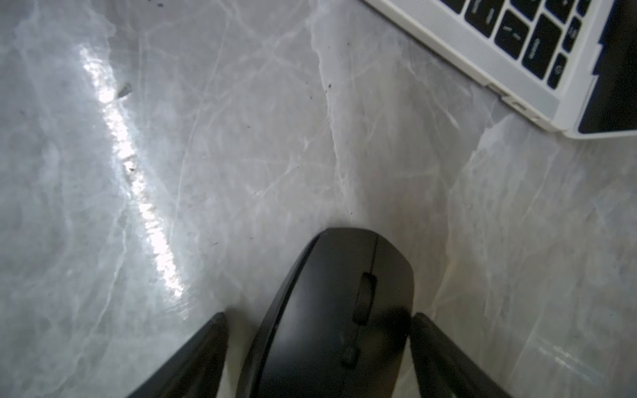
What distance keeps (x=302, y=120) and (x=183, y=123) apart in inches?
1.87

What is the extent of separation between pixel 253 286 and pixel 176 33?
3.89 inches

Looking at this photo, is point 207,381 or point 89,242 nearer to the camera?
point 207,381

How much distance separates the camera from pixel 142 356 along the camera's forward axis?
0.09 m

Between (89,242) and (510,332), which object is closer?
(89,242)

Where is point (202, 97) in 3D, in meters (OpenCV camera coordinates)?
(-0.045, -0.037, 0.088)

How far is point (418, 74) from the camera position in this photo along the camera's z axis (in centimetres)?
10.7

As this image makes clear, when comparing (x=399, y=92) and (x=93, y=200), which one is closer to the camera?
(x=93, y=200)

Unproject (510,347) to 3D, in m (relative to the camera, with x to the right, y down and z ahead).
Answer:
(0.117, 0.084, 0.135)

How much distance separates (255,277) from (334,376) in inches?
1.84

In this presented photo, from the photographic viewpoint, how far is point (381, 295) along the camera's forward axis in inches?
3.48

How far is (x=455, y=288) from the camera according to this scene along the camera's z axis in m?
0.12

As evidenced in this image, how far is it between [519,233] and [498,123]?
2.38 inches

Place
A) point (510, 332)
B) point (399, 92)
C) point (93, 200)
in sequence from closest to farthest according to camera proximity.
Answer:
point (93, 200), point (399, 92), point (510, 332)

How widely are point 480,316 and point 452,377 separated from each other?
8.8 cm

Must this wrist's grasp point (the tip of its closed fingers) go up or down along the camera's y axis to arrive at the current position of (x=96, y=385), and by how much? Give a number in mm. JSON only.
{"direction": "down", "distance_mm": 19}

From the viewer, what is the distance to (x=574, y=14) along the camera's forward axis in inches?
4.47

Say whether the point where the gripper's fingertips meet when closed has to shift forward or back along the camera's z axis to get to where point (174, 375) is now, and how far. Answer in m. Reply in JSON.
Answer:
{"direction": "back", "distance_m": 0.036}

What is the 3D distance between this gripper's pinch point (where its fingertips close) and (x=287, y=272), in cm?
2.4

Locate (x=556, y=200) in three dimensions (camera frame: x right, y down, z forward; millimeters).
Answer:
(143, 1, 133)

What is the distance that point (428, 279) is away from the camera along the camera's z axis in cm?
11.8

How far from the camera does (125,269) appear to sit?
3.45 inches

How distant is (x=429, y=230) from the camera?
11.6 cm

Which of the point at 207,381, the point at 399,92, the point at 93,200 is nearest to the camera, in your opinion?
the point at 207,381

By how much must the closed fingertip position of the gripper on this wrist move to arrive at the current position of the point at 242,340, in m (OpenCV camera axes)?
(-0.033, 0.007, 0.002)

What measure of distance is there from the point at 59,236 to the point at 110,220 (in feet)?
0.06

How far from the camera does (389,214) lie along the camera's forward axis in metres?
0.11
